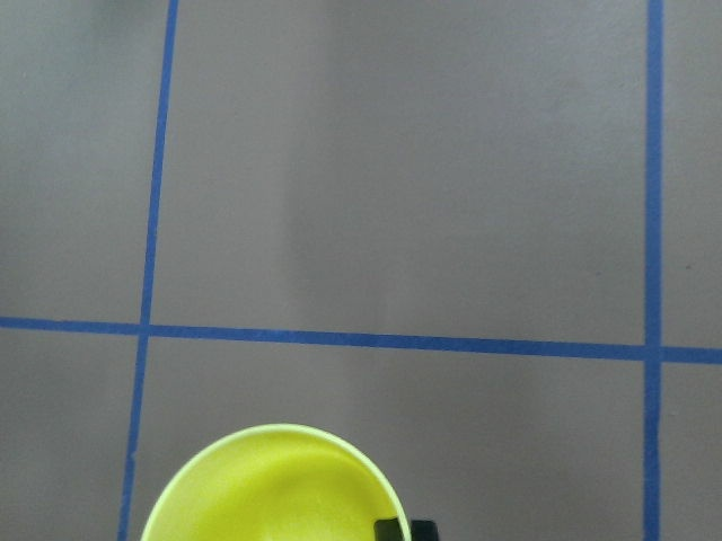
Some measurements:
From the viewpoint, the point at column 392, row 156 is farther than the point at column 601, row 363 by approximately six centimetres.
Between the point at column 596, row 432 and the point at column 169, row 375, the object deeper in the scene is the point at column 169, row 375.
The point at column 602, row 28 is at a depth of thirty-eight centimetres.
